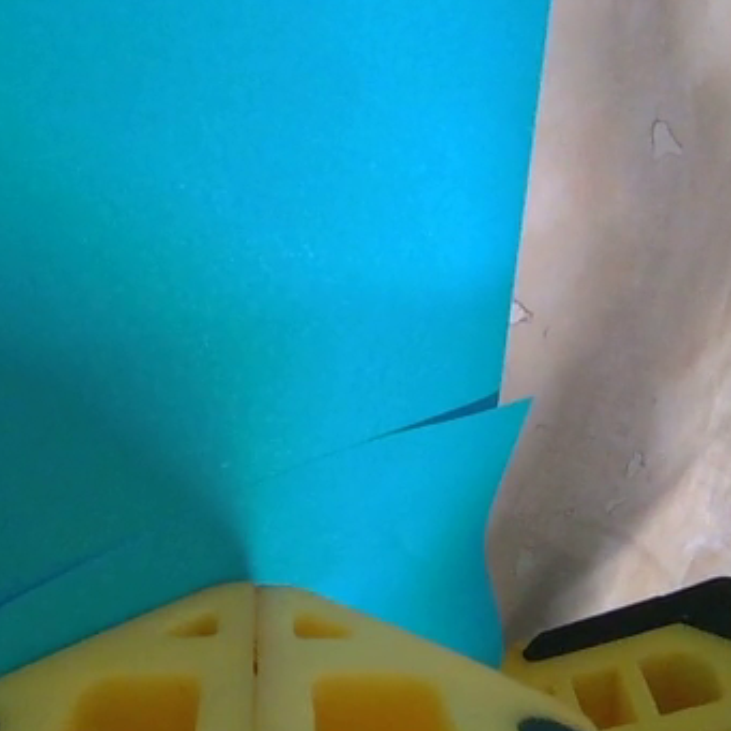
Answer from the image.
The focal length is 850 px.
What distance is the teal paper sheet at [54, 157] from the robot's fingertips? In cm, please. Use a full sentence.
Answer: The gap between the jaw tips and the teal paper sheet at [54, 157] is about 5.7 centimeters.
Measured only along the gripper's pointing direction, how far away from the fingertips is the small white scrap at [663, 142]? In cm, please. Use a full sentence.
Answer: The forward distance from the fingertips along the gripper's pointing direction to the small white scrap at [663, 142] is 7.7 centimeters.
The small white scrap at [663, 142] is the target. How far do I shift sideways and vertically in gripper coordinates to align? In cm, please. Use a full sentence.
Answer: The in-plane displacement from the gripper axis to the small white scrap at [663, 142] amounts to 7.2 centimeters to the right and 3.5 centimeters up.
